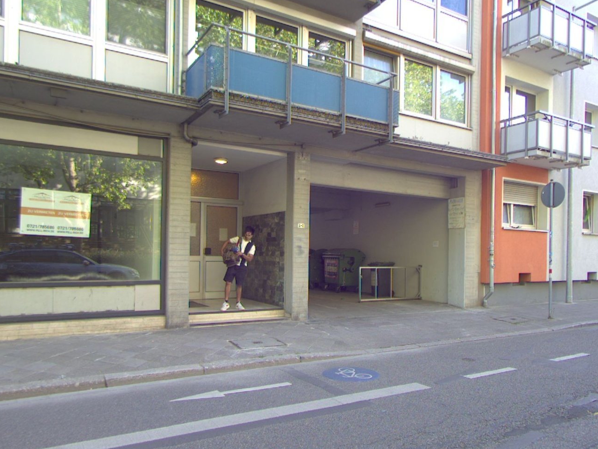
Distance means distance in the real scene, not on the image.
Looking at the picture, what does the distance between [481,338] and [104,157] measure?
7.55 metres

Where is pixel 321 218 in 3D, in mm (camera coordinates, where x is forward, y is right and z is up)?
(18131, 869, 223)

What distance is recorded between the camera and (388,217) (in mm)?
14840

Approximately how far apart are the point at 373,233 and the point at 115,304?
964 cm

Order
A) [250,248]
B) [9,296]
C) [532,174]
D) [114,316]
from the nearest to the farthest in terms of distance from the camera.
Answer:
[9,296], [114,316], [250,248], [532,174]

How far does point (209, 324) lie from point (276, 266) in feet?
6.90

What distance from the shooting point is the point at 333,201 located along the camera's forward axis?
53.7ft

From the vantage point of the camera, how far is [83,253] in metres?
19.4

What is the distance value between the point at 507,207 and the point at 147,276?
1039cm

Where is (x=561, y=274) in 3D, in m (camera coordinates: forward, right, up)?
(14.19, 8.08, -1.50)

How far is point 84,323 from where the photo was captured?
744cm

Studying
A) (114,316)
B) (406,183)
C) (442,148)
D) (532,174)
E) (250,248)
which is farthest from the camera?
(532,174)

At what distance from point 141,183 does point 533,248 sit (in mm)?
11027

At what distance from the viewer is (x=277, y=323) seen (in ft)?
28.2

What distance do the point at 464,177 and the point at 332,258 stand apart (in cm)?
502

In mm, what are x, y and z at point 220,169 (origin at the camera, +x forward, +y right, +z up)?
(11544, -1978, 1326)

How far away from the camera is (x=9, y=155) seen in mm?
8205

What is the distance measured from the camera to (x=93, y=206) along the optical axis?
1694 centimetres

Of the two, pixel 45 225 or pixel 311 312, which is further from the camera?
pixel 311 312

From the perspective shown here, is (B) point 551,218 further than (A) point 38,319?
Yes

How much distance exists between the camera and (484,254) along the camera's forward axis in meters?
12.4

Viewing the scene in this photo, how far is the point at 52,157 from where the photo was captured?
8.20 metres

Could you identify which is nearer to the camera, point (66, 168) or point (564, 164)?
point (66, 168)
